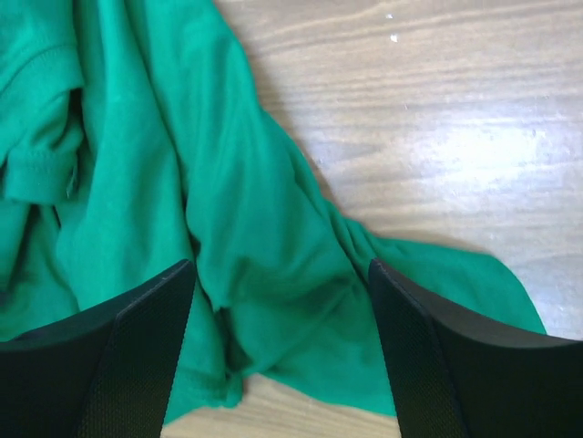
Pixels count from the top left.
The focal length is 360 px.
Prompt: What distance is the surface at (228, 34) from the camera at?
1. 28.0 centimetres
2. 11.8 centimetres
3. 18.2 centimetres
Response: 3.

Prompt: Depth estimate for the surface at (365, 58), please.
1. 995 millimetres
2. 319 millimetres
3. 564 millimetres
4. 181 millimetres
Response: 4.

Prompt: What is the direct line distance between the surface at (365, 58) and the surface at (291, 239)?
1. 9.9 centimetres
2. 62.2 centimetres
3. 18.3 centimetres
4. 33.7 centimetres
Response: 1.

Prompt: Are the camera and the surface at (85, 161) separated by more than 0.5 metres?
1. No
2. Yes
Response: 1.

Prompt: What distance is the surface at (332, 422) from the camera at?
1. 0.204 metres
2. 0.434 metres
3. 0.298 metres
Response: 1.

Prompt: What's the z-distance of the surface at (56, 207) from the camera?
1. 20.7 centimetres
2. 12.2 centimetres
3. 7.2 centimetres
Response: 1.

